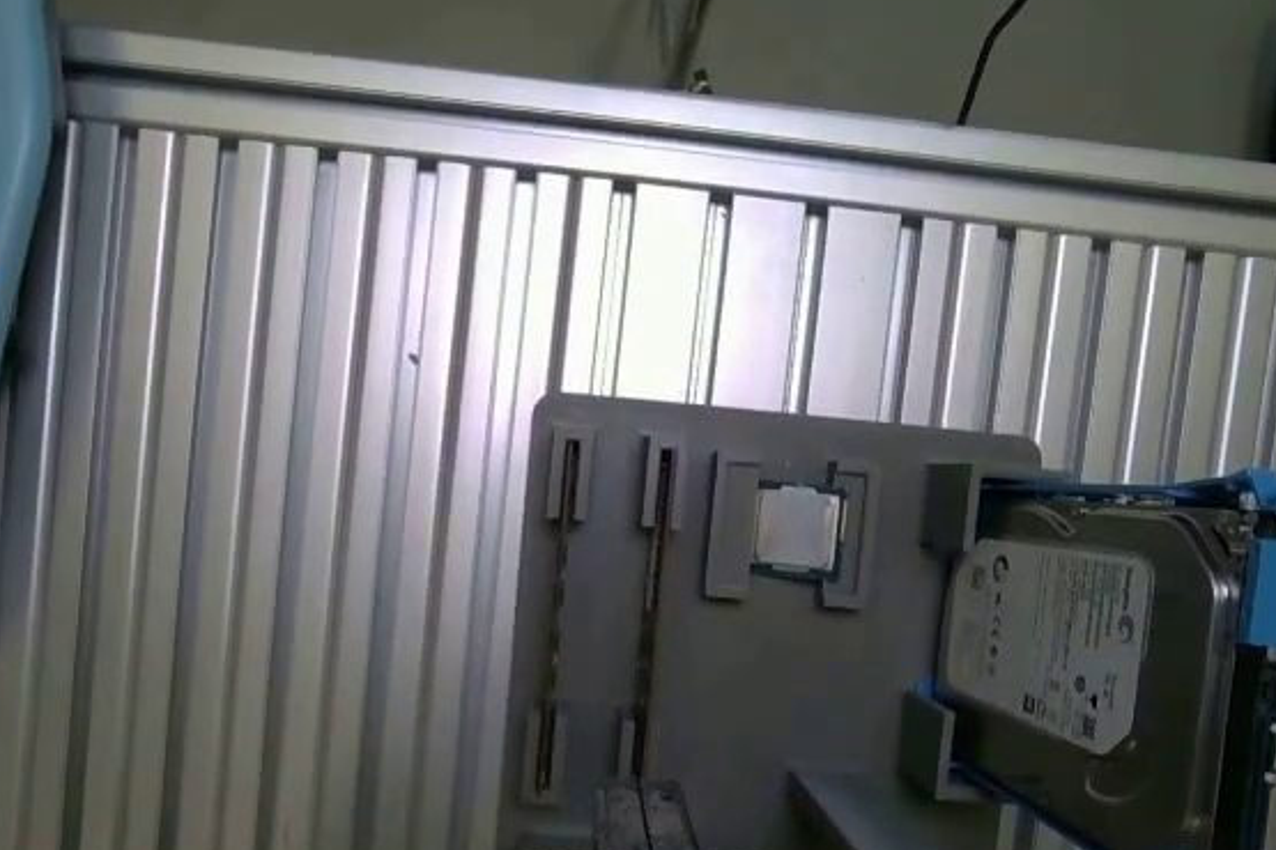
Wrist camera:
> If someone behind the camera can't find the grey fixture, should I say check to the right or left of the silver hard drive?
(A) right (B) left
B
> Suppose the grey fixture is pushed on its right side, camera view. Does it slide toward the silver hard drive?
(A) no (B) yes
A
